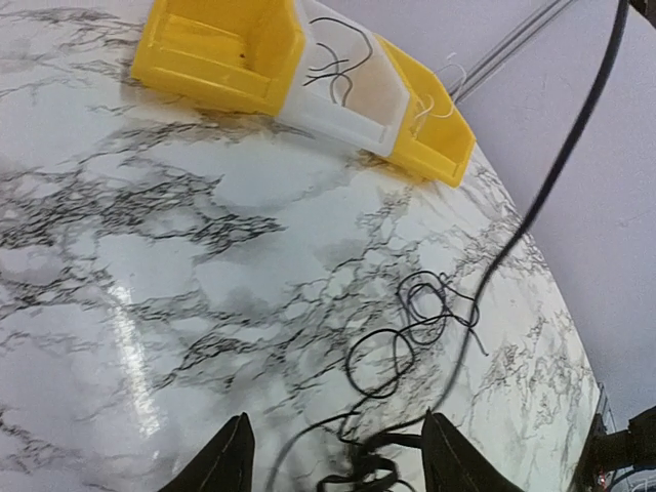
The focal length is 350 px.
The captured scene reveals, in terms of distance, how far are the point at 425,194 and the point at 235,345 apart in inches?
11.60

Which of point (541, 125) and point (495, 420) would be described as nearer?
point (495, 420)

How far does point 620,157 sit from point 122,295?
2.520ft

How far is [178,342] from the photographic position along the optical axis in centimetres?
16.1

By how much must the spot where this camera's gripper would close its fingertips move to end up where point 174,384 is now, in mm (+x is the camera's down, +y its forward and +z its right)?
(12, 56, -79)

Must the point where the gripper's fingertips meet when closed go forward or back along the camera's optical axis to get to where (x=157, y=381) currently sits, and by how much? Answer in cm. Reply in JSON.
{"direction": "forward", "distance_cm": 5.2}

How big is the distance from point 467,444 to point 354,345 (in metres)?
0.157

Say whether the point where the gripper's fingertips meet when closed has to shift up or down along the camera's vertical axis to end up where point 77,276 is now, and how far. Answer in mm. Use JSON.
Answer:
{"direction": "up", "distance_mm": 41}

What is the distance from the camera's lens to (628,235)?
1.623 feet

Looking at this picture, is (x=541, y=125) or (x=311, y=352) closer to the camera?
(x=311, y=352)

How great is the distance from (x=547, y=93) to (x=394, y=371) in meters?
0.682

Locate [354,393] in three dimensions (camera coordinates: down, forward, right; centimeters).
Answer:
(8.9, 20.8, 1.3)

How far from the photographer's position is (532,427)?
1.002 ft

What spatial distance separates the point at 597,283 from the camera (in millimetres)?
549

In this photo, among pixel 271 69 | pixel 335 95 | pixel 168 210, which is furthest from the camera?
pixel 335 95

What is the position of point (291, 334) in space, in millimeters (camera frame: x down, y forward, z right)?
(49, 204, -26)

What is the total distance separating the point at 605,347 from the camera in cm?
53.5

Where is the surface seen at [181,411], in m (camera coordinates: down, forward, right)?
(0.077, 0.145, -0.074)

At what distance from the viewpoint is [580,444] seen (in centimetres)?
36.4

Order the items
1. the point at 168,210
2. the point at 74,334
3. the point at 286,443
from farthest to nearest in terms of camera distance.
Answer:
the point at 168,210 > the point at 286,443 > the point at 74,334

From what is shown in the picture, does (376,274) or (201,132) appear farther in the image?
(376,274)

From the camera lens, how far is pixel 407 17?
48.9cm

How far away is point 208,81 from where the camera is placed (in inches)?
8.64

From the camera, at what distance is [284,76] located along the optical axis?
24.4 cm

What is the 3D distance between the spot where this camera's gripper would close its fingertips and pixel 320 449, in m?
0.102

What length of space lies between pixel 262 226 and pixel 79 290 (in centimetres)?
12.6

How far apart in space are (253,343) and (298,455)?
0.068 metres
